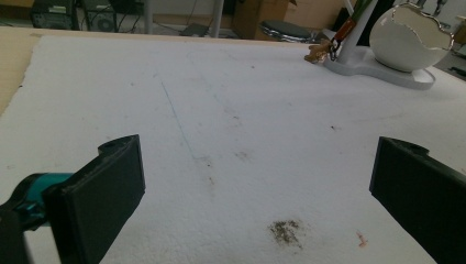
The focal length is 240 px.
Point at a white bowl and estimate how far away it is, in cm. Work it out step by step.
Position in the image: (410, 41)
Edge pixels: (382, 17), (432, 64)
Span in the image = √((432 - 382)² + (64 - 17)²) = 69 px
True span ≈ 12.4 cm
Distance from the camera = focal length · true span / span in the image = 240 · 12.4 / 69 = 43.1 cm
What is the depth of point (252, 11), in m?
2.213
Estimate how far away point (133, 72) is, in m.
0.281
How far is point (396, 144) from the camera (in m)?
0.082
